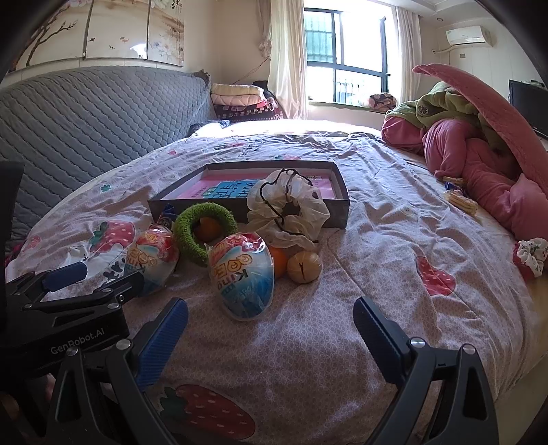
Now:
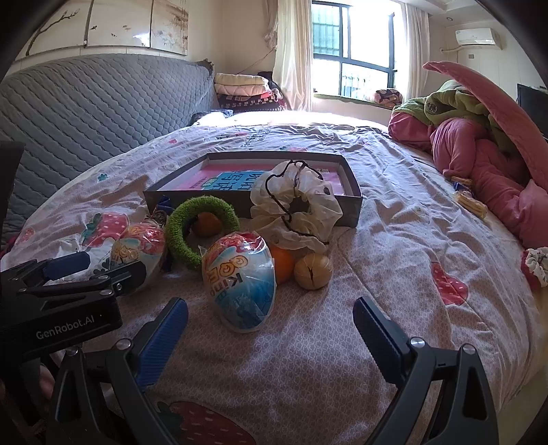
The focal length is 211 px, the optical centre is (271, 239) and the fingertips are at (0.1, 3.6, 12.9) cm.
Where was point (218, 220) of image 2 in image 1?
[218, 225]
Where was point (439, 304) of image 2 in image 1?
[423, 293]
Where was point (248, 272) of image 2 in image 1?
[253, 268]
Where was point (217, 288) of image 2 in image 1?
[224, 282]
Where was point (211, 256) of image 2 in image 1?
[218, 253]
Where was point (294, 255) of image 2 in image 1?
[286, 253]
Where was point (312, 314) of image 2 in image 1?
[304, 303]
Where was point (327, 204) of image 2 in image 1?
[316, 207]
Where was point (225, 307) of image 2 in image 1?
[231, 298]
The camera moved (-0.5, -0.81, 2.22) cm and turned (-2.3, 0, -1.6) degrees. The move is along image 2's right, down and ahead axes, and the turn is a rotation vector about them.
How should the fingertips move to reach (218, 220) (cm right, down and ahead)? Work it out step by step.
In image 1: (218, 225)
Lens distortion: small
Corrected for the turn = (218, 225) rotated by (2.3, 0, 1.6) degrees = (218, 215)
Shift in y = 215 - 220 = -5 px, too small to triangulate
Depth by eye: about 22.3 cm
Right of the camera: about -5.8 cm
Down from the camera: about -2.0 cm
From the fingertips = (right, down, depth) - fingertips = (-5.8, -2.0, 22.3) - (0.1, 3.6, 12.9) = (-5.9, -5.6, 9.4) cm
Between the fingers? no
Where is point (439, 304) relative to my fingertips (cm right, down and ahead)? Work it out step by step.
In image 1: (423, 293)
Lens distortion: too large to triangulate
Depth by eye: about 12.6 cm
Right of the camera: about 13.8 cm
Down from the camera: about 5.3 cm
From the fingertips = (right, down, depth) - fingertips = (13.8, 5.3, 12.6) - (0.1, 3.6, 12.9) = (13.7, 1.7, -0.3) cm
Between the fingers? no
